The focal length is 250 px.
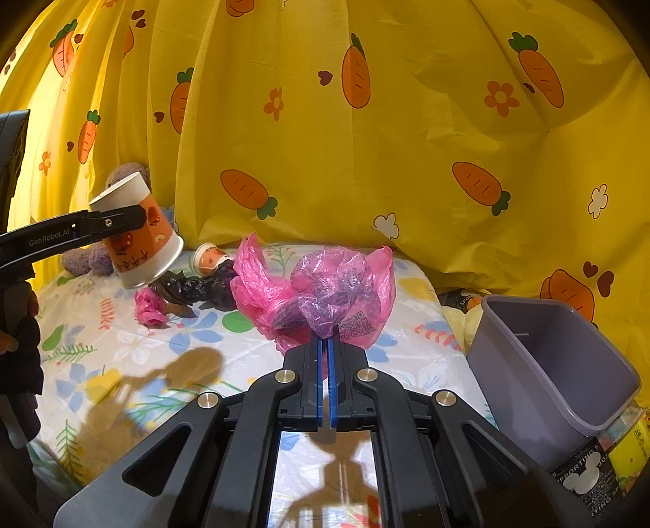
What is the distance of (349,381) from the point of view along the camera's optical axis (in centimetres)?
8.1

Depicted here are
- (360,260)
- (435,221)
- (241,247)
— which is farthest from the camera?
(435,221)

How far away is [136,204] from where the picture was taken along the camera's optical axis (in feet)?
0.481

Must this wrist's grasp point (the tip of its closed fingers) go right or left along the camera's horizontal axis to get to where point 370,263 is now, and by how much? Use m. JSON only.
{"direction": "right", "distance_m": 0.026}

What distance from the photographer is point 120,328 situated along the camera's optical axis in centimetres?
31.4

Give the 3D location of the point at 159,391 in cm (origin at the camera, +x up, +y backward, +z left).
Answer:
(-14.8, -22.2, 19.2)

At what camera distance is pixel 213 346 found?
30.9cm

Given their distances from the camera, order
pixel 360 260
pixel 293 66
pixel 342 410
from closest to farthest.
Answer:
pixel 342 410 < pixel 360 260 < pixel 293 66

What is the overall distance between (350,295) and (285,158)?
0.486 meters

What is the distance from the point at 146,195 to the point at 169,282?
25.5 centimetres

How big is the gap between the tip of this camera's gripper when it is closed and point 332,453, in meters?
0.142

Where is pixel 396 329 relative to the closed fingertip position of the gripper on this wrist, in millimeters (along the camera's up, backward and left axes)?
(-55, -215, -105)

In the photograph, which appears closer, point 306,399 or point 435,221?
point 306,399

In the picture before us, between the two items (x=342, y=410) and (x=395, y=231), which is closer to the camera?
(x=342, y=410)

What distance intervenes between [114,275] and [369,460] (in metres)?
0.659

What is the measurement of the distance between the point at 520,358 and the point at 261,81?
0.692 m

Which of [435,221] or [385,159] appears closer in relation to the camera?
[385,159]

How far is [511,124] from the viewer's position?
0.373 meters

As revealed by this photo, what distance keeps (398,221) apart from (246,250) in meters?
0.407

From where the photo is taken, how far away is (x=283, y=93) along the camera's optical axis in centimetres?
44.5

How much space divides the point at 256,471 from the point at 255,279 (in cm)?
11.8

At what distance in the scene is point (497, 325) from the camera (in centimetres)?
21.7

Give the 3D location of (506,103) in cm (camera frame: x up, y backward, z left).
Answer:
(35.2, -34.5, -39.8)

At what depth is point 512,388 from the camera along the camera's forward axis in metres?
0.174

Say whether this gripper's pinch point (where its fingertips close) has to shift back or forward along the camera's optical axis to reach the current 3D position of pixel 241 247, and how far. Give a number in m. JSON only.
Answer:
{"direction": "forward", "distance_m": 0.034}

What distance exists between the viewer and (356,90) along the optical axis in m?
0.371

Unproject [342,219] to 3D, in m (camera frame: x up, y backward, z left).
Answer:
(0.098, -0.519, -0.040)
